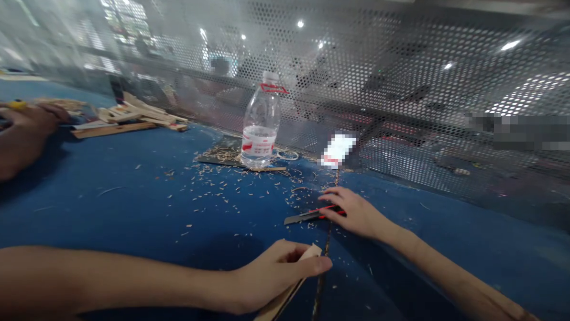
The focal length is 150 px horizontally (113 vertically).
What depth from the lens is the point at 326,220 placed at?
0.332 meters

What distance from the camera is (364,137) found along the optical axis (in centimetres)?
48.2

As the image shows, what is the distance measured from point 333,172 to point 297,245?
1.200ft

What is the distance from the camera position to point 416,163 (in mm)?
802

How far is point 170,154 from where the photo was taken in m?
0.464

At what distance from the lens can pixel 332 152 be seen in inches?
20.79

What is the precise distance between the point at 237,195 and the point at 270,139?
205mm

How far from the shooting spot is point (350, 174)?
539mm

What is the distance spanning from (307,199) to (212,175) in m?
0.270

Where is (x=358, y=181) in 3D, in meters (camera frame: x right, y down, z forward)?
(0.249, 0.095, 0.507)

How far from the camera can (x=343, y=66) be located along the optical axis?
2.253 m

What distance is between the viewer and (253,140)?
0.381 metres

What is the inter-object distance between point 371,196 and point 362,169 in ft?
0.616

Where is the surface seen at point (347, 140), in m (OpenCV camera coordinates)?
(0.215, -0.091, 0.519)

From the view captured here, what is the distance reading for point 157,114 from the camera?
65.4 centimetres

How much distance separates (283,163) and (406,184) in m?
0.488

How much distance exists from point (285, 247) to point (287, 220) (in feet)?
0.368

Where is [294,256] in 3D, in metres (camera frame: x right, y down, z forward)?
(0.012, 0.170, 0.197)
